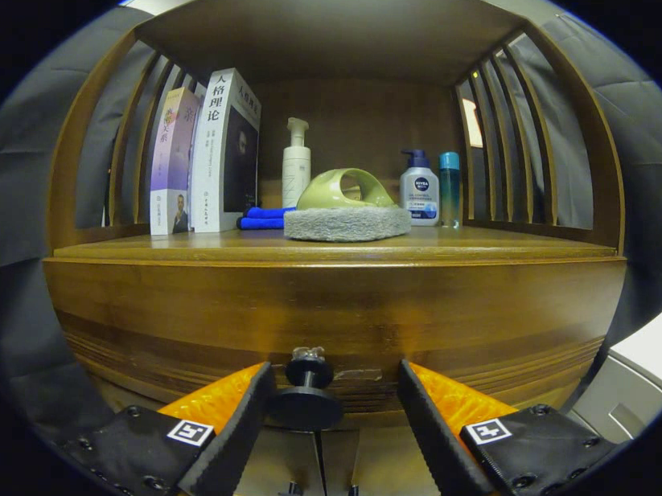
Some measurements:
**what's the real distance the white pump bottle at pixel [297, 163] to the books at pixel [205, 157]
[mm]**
It comes to 141 millimeters.

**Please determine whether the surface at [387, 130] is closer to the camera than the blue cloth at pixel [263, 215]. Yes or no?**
no

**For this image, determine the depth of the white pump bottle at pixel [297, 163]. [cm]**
I'd estimate 38 centimeters.

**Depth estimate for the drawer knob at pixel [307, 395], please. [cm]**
About 10 centimeters.

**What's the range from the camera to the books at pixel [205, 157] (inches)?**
It's roughly 11 inches from the lens.

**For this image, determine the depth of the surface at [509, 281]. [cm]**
I'd say 13 centimeters.

